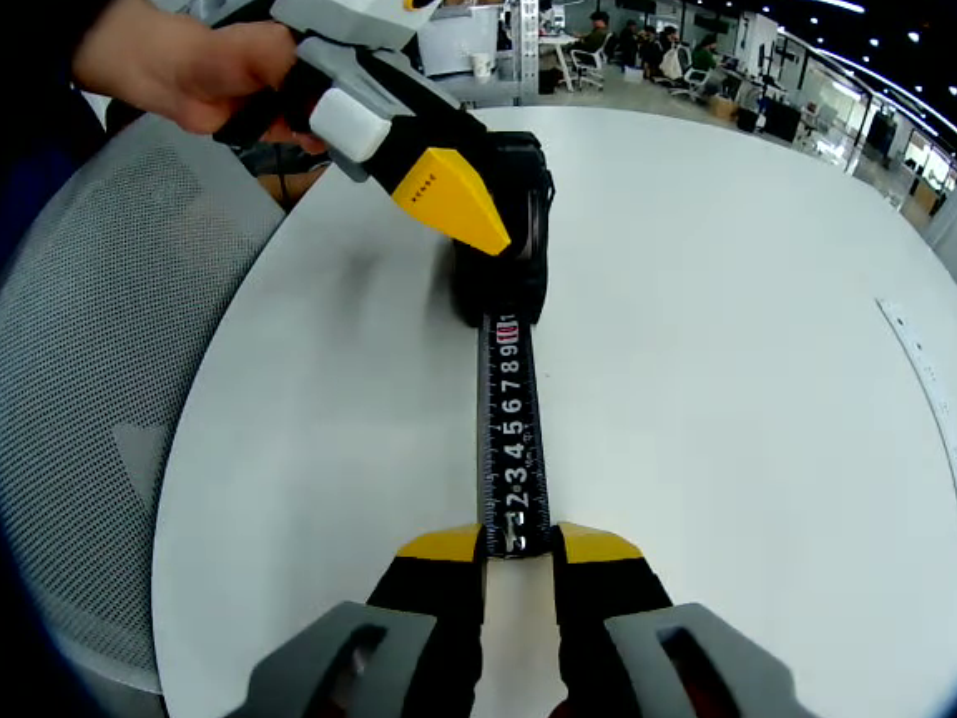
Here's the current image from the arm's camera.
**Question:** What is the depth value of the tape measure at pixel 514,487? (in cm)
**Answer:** 12

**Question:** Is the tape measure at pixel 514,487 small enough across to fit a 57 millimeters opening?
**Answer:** yes

